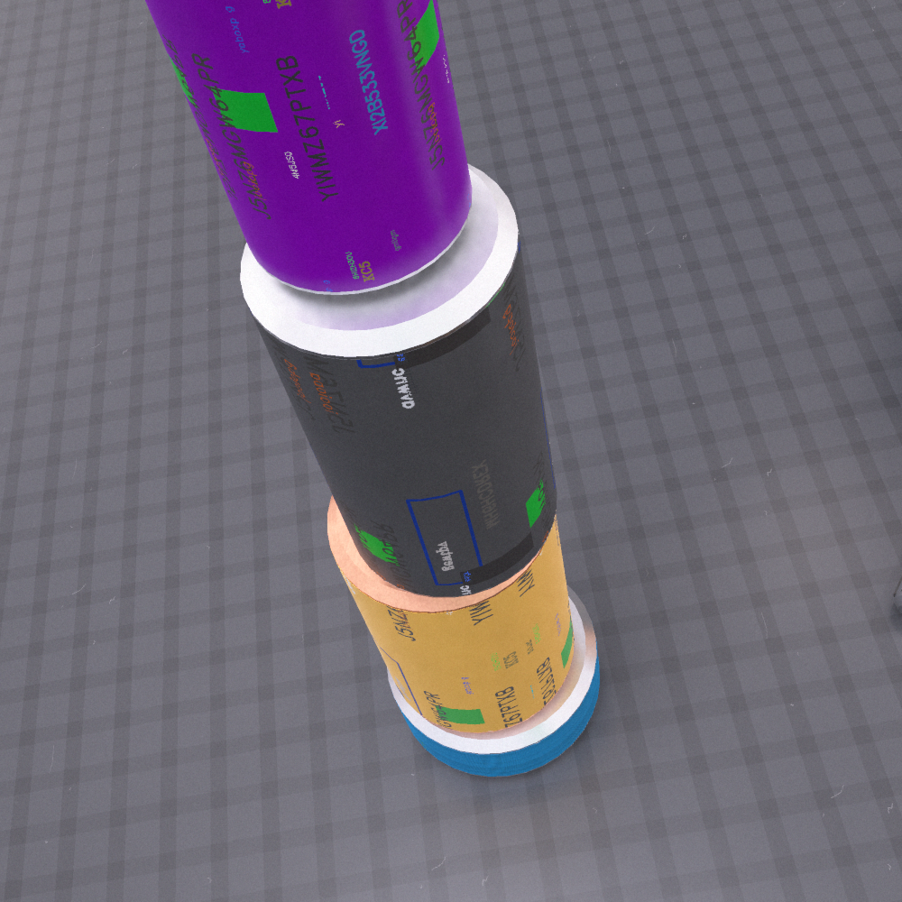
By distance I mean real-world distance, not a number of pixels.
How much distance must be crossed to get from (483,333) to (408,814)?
265mm

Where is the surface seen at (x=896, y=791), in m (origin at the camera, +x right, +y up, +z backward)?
(0.169, -0.129, -0.431)

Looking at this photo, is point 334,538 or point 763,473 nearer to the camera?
point 334,538

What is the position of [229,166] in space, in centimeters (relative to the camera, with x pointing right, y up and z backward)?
(-4.4, 5.7, -22.6)

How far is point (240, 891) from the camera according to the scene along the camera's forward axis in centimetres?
44.7

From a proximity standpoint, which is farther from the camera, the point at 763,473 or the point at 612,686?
the point at 763,473

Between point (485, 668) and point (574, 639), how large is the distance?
0.069 meters

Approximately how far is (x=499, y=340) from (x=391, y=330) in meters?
0.029

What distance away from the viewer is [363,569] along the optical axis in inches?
13.91

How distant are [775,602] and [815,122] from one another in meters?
0.307

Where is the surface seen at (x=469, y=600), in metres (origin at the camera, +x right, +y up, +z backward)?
(0.006, -0.045, -0.345)

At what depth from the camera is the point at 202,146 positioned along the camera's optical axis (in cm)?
71.7

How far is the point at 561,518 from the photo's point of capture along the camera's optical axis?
1.711 ft

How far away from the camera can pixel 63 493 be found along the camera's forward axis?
575 mm

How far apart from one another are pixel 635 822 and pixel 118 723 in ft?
0.742

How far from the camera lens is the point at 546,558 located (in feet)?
1.183

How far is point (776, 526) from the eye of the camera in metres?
0.502

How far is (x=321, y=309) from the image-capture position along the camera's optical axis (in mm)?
250

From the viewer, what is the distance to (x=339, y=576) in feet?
1.713

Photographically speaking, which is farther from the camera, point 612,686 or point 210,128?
point 612,686

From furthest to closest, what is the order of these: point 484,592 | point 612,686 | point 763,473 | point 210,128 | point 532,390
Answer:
1. point 763,473
2. point 612,686
3. point 484,592
4. point 532,390
5. point 210,128

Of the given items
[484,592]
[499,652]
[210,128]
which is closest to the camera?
[210,128]

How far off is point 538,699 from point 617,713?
0.059 metres
